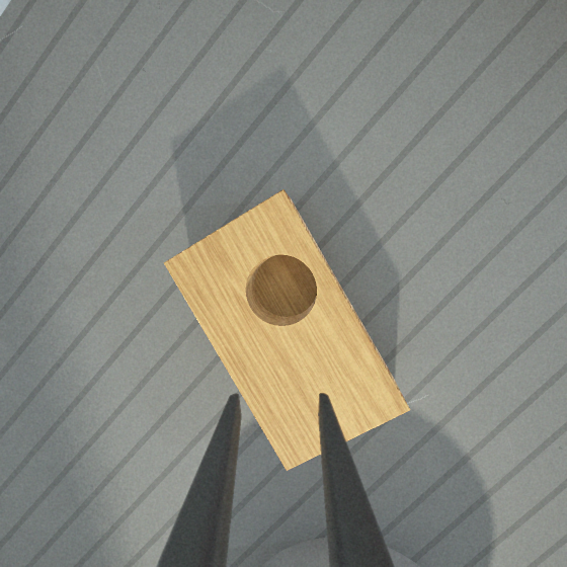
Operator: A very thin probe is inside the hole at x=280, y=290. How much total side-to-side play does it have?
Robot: 3.8 centimeters
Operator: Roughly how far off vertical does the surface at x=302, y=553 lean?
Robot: 5 deg
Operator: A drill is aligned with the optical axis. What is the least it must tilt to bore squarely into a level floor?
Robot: 8 deg
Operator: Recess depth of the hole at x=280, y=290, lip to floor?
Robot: 2.6 centimeters
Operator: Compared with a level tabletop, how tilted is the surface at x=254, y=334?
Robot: 0 deg
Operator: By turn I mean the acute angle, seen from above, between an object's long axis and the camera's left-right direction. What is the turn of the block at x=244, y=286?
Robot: 60 deg
